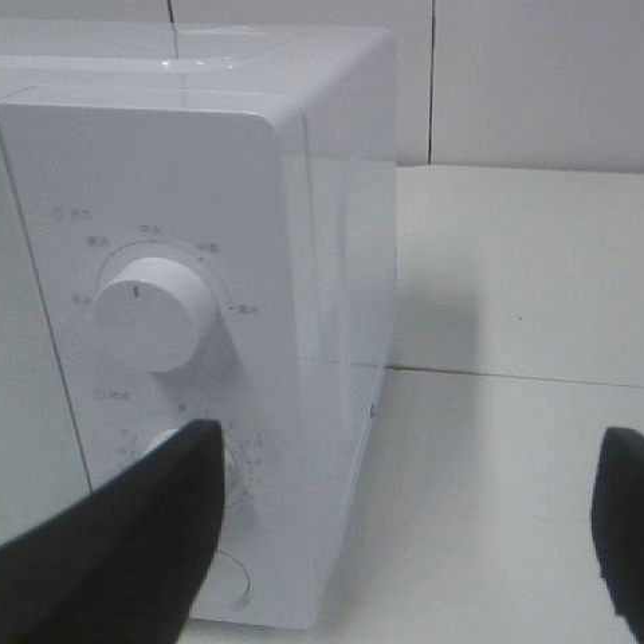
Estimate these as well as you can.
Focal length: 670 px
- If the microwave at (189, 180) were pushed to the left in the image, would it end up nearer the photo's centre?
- no
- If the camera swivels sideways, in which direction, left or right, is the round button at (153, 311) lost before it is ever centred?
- right
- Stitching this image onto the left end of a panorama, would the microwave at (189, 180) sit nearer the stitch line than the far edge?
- no
